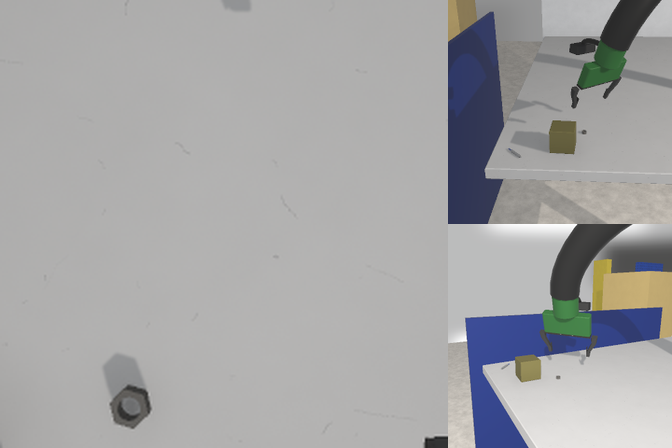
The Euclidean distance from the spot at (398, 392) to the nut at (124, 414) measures 0.10 meters.
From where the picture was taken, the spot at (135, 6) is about 0.21 meters away.
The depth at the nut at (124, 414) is 0.20 meters.
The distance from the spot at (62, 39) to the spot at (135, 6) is 0.03 meters.
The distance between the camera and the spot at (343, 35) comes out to 0.20 meters.
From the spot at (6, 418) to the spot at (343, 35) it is 0.19 meters.
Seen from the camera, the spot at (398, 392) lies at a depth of 0.20 meters.
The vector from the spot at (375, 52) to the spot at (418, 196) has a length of 0.06 meters.
